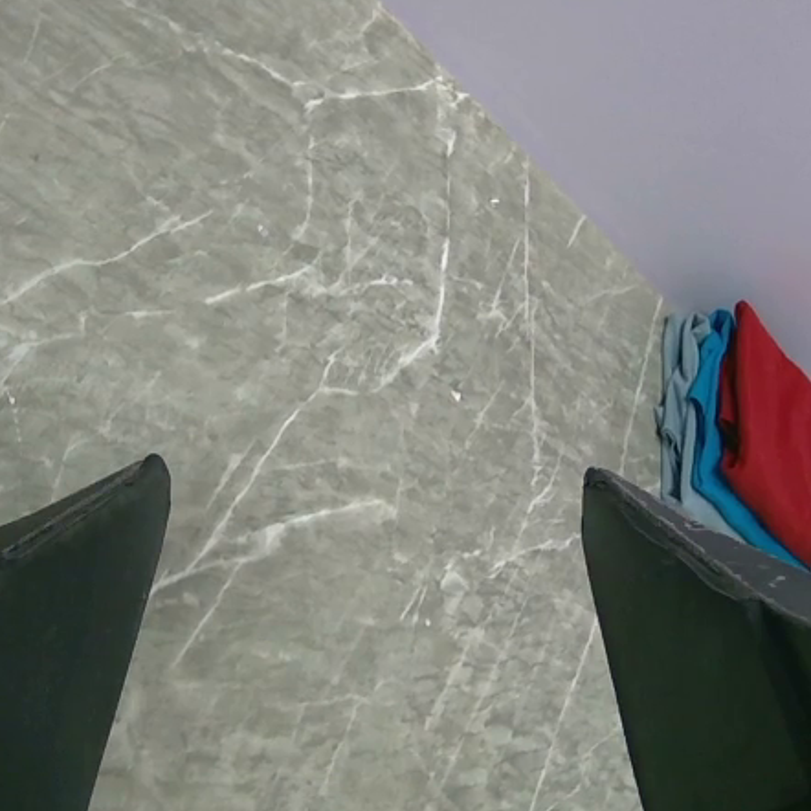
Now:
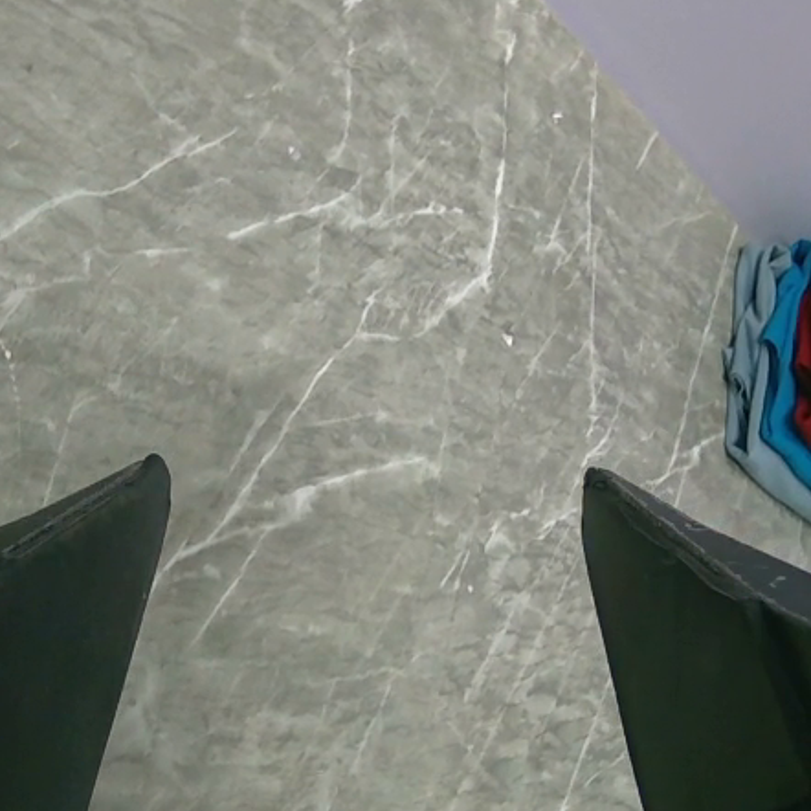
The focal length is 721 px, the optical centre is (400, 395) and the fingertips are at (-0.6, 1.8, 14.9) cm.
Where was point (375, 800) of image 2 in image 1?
out of view
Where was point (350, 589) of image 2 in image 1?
[316, 619]
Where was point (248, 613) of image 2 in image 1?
[224, 639]
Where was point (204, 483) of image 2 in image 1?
[184, 518]
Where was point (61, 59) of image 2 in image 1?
[63, 151]
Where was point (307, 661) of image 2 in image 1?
[277, 686]
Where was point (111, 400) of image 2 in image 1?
[101, 442]
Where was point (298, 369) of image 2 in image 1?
[267, 418]
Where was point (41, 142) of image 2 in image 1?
[45, 219]
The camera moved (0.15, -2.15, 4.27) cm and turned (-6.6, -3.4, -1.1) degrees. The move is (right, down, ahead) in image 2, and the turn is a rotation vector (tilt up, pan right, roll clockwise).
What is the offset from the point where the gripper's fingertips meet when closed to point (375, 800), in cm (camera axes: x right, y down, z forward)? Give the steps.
In image 1: out of view, so can't triangulate
Estimated depth ≈ 34.4 cm
Right of the camera ≈ -1.2 cm
Down from the camera ≈ 19.6 cm
From the fingertips = (right, down, depth) − fingertips = (-1.2, 19.6, 34.4) − (-0.6, 1.8, 14.9) = (-0.6, 17.8, 19.5) cm
Is that point where the fingertips would close? no
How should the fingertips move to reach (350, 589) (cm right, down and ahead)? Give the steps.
In image 1: (316, 619)
Lens distortion: small
Without the rotation = (316, 619) rotated by (6.6, 3.4, 1.1) degrees = (358, 529)
Shift in y = 529 − 589 = -60 px
Pixels from centre = 529 − 395 = 134 px
Depth = (focal length × move down − pixels from centre × move ahead) ÷ shift = (721 × (-2.15) − 134 × 4.27) ÷ (-60) = (-1550.15 − 572.18) ÷ (-60) = -2122.33 ÷ (-60) = 35.4 cm
Right of the camera = (x − centre x) × depth ÷ focal length = (350 − 400) × 35.4 ÷ 721 = -2.5 cm
Down from the camera = (y − centre y) × depth ÷ focal length = (589 − 395) × 35.4 ÷ 721 = 9.5 cm
From the fingertips = (right, down, depth) − fingertips = (-2.5, 9.5, 35.4) − (-0.6, 1.8, 14.9) = (-1.9, 7.7, 20.5) cm
Is that point where the fingertips would close? no
